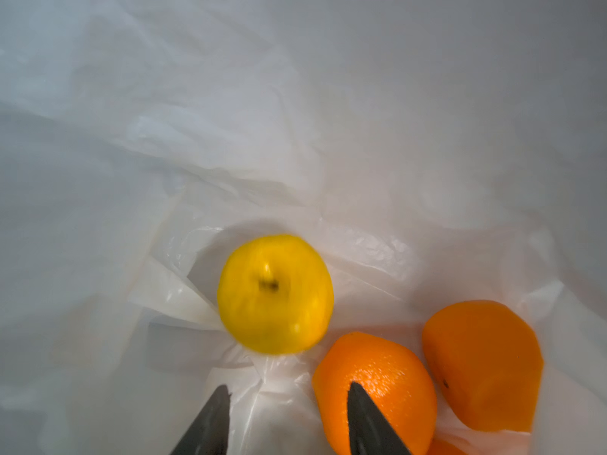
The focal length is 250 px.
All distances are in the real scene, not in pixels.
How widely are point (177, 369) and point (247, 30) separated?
347mm

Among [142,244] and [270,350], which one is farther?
[142,244]

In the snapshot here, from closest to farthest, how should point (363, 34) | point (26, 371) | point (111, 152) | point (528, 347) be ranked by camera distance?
point (528, 347), point (26, 371), point (111, 152), point (363, 34)

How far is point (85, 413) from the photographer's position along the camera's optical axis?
17.6cm

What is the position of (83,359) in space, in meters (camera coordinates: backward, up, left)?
(-0.189, -0.100, 0.180)

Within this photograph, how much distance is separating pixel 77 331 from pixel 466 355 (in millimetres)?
290

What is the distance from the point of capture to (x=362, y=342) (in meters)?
0.158

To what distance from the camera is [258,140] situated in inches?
10.42

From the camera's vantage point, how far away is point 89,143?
0.260m

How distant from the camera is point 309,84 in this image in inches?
11.32

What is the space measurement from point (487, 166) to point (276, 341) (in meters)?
0.248

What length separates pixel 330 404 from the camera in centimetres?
14.0

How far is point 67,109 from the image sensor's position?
275 millimetres

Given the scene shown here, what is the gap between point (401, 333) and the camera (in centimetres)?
20.2

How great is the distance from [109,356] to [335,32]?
378 millimetres

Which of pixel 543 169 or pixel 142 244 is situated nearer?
pixel 142 244

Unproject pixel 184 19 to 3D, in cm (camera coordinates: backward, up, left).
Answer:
(-32.3, 23.7, 14.6)

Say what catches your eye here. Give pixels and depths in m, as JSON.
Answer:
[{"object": "orange", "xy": [389, 366], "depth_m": 0.147}]
